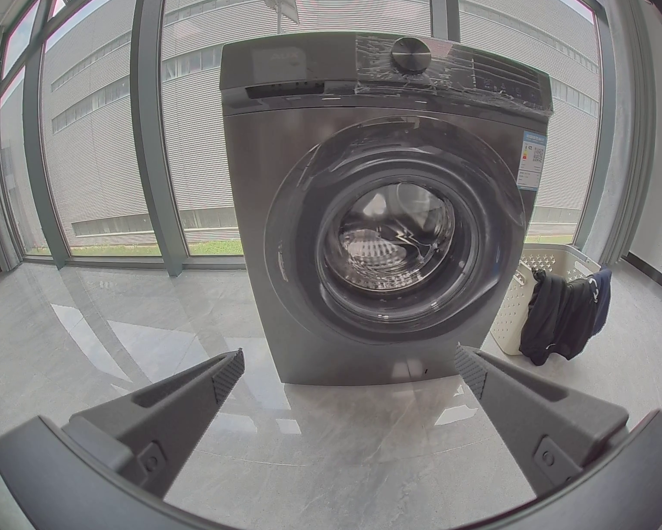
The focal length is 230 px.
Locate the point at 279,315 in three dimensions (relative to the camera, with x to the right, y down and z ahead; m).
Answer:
(-0.114, 0.112, 0.498)

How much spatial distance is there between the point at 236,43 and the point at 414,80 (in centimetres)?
28.0

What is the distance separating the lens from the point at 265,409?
59.6cm

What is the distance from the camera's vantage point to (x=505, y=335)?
665 millimetres

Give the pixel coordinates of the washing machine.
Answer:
(389, 201)

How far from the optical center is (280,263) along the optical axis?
1.281ft

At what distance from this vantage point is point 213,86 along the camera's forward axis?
0.83 meters

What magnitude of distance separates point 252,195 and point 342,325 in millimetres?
329

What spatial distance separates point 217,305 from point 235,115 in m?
0.91

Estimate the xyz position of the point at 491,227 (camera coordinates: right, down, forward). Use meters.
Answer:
(0.287, -0.061, 0.343)

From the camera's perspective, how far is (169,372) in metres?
0.68

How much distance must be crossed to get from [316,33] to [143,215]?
4.814 ft

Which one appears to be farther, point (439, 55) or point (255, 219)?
point (255, 219)

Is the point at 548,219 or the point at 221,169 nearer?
the point at 221,169

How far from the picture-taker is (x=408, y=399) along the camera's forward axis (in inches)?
23.75

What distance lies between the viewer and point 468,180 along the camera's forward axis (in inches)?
11.99

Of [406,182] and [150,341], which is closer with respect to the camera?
[406,182]

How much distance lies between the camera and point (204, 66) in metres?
0.76
